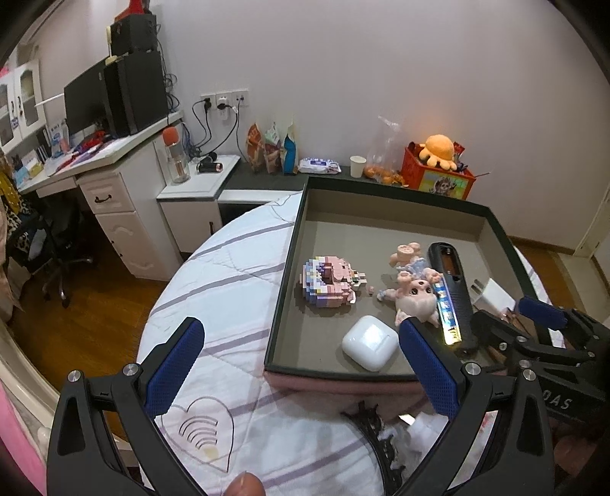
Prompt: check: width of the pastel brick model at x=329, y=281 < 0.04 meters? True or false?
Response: False

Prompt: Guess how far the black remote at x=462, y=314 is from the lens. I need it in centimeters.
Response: Close to 19 centimeters.

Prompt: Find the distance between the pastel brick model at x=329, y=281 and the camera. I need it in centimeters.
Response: 23 centimeters or so.

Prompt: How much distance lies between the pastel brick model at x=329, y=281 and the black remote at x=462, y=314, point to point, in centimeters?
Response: Somewhere around 15 centimeters.

